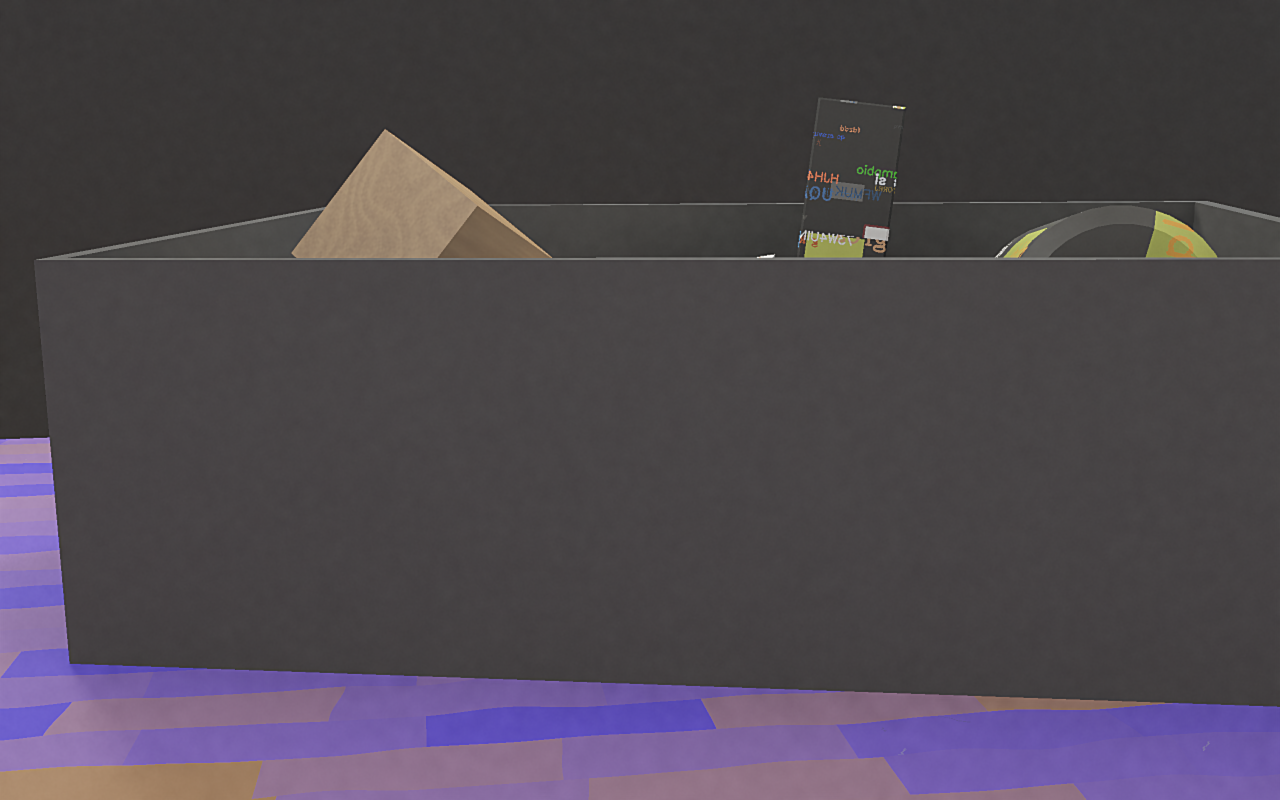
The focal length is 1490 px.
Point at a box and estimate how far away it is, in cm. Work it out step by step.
Position in the image: (851, 180)
Edge pixels: (808, 176), (894, 188)
Apparent size = sqrt((894 - 808)^2 + (188 - 176)^2) = 87 px
Physical size: about 3.1 cm
Depth = focal length * physical size / apparent size = 1490 * 3.1 / 87 = 53.1 cm
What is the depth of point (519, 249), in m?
0.467
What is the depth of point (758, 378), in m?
0.401
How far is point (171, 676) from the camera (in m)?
0.431
